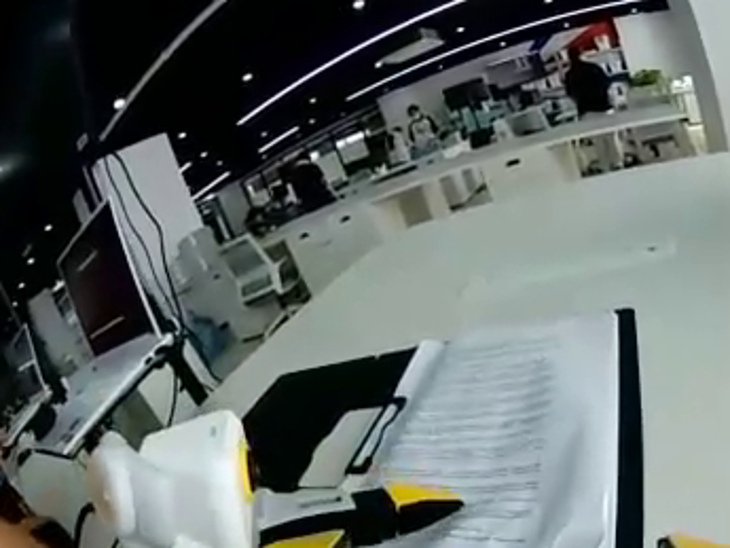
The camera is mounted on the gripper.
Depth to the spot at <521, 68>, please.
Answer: 456.5cm
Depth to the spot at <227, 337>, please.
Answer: 387.9cm
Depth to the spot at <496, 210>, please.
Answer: 103.6cm
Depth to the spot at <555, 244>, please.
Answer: 63.9cm
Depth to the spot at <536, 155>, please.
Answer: 224.8cm
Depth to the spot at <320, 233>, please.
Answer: 294.6cm
